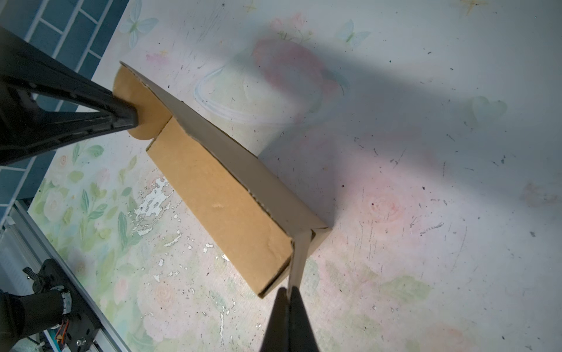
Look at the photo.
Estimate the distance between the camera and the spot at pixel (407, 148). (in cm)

26 centimeters.

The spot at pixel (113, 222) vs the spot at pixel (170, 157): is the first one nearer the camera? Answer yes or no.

No.

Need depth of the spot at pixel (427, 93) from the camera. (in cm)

26 centimeters.

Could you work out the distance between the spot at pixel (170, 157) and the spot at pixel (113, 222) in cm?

35 centimeters.

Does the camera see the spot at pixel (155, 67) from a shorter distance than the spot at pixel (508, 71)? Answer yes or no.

No.

